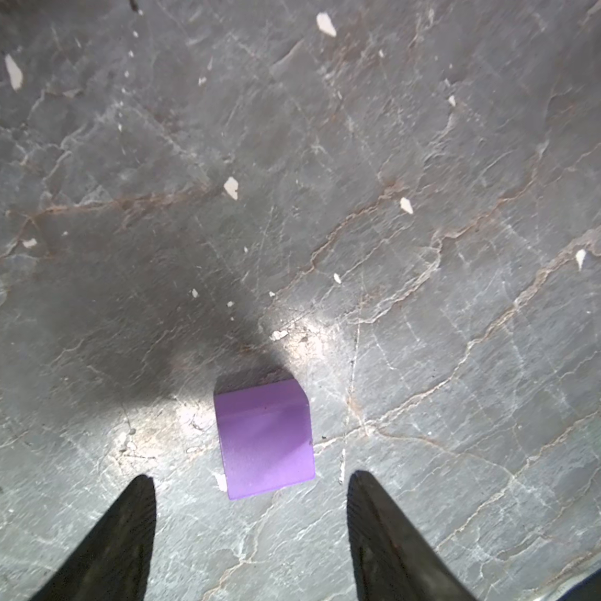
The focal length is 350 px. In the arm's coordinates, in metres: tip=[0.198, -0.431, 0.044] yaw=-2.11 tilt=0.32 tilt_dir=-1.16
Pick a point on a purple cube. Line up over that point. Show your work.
Purple cube: at (265, 428)
Where the gripper would land: (239, 457)
Gap right in the image ≈ 0.008 m
Gap up in the image ≈ 0.010 m
Image right, in the arm's axes = (cos(yaw), sin(yaw)) = (cos(-2.11), sin(-2.11)) = (-0.513, -0.858)
Image up, in the arm's axes = (-sin(yaw), cos(yaw)) = (0.858, -0.513)
Move = gap right × image right + gap up × image up = 0.008 × (-0.513, -0.858) + 0.010 × (0.858, -0.513) = (0.004, -0.012) m
Goal = tip + move = (0.198, -0.431) + (0.004, -0.012) = (0.202, -0.443) m
Distance to move = √(0.004² + (-0.012)²) = 0.013 m
Lined up before the move (within 0.02 m)? 0.013 < 0.02, so yes
